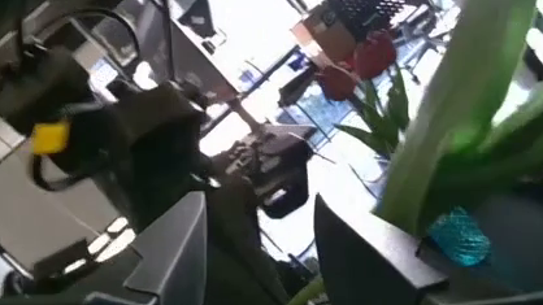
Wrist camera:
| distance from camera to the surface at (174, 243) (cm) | 7.3 |
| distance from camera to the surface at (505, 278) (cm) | 54.6 |
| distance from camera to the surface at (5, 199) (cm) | 282.0 |
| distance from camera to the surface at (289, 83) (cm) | 264.7 |
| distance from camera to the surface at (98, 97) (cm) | 27.2 |
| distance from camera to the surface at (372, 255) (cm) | 7.6 |
